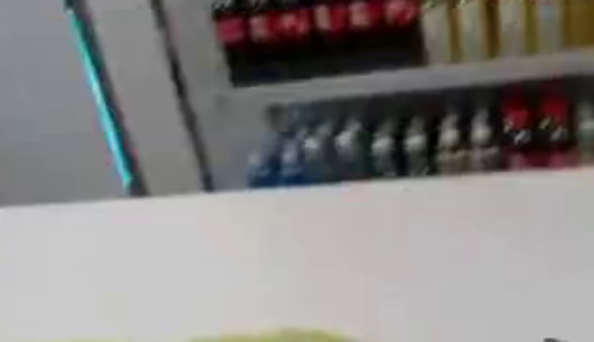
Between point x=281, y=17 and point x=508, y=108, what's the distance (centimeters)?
Just about 50.6 cm.

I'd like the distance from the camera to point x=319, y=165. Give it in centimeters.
Estimated at 138.3 cm.

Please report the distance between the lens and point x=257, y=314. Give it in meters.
Roughly 0.423 m from the viewpoint.

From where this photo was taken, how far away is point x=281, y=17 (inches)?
It's 51.9 in away.

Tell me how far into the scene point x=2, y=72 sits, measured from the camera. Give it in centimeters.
About 231.4 cm.

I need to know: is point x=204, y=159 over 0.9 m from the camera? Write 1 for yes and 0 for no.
1

